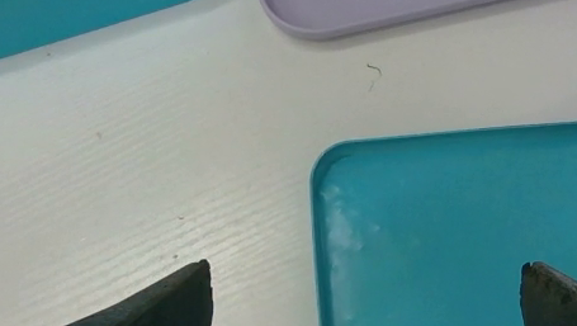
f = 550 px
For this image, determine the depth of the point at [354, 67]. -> 0.32 meters or so.
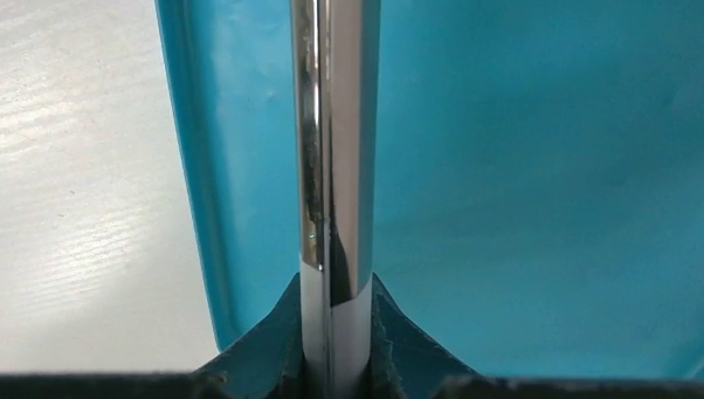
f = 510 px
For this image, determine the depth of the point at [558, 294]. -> 0.17 meters or so.
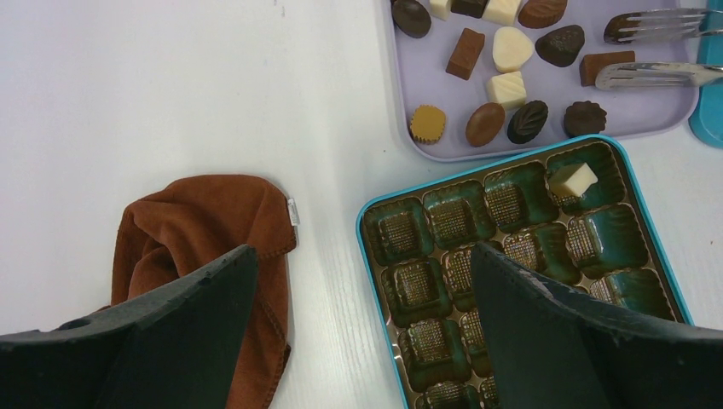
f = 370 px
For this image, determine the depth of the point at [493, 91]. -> 0.29 meters or so.
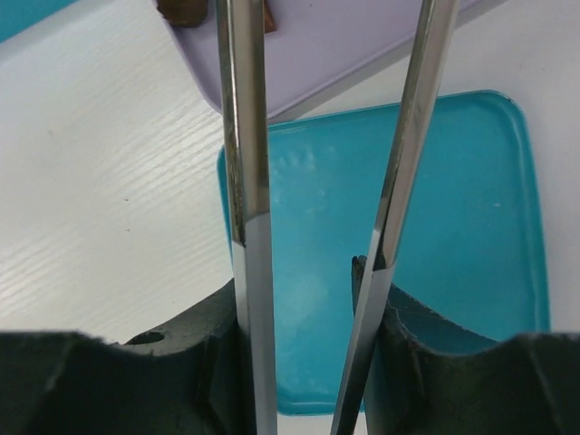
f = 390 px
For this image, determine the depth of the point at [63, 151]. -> 0.28 meters or so.
